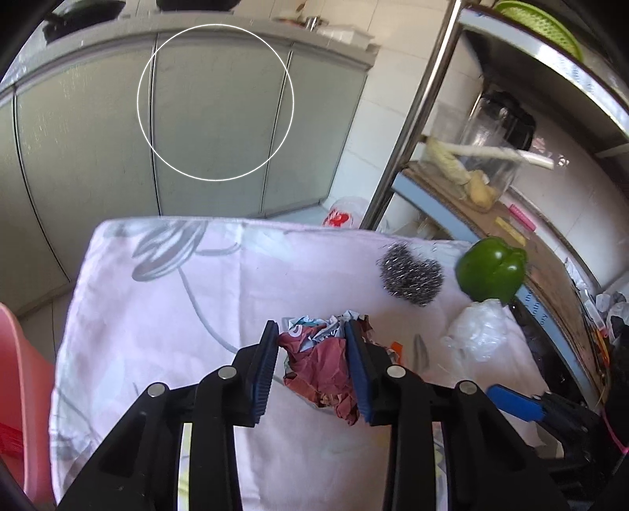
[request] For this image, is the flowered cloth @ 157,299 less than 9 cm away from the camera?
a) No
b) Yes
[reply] a
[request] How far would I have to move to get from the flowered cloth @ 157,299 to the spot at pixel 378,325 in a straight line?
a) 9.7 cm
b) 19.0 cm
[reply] b
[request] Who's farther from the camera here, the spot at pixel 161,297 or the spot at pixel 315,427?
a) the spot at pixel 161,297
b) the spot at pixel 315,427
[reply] a
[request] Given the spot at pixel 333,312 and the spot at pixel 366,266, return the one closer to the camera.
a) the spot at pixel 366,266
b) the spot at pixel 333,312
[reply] b
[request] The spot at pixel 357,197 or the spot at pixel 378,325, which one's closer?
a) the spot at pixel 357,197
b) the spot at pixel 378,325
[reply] b
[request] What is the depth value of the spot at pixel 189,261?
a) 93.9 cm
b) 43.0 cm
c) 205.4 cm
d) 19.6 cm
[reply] d
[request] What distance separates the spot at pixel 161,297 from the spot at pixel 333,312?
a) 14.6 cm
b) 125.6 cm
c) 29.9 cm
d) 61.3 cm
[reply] a
